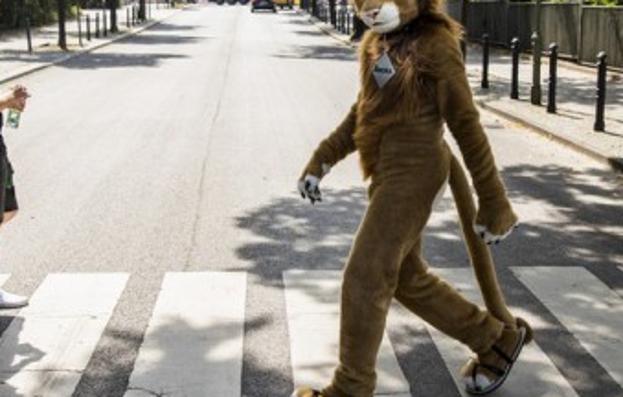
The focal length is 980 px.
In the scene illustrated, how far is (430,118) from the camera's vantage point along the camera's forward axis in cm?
396

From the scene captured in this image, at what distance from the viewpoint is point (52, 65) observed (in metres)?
24.6

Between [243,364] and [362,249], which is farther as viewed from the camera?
[243,364]

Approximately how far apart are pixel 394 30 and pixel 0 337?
2.69 metres

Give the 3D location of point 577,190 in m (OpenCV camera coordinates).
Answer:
(2.61, -0.08, 9.57)

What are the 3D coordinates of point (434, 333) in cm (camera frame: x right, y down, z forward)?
(67, 73, 530)

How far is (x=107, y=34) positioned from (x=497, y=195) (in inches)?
1506

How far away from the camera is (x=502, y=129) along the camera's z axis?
14011 mm

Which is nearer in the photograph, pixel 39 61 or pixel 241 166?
pixel 241 166

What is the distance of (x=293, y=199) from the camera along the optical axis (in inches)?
348

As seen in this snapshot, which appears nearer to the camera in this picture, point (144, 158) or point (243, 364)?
point (243, 364)

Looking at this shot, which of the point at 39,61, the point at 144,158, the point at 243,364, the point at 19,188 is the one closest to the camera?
the point at 243,364

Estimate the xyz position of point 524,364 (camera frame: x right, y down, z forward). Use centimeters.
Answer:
(105, 82, 484)

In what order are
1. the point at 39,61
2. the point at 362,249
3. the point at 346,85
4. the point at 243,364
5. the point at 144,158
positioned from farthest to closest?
the point at 39,61
the point at 346,85
the point at 144,158
the point at 243,364
the point at 362,249

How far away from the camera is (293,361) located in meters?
4.82

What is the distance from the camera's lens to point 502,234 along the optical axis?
4.05 m

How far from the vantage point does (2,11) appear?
40718mm

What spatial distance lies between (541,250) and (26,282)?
3606 millimetres

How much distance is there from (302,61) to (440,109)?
76.2 feet

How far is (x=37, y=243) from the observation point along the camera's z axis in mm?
7181

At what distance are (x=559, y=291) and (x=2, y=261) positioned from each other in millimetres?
3716

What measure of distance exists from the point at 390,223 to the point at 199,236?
12.1ft

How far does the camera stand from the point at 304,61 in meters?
26.9
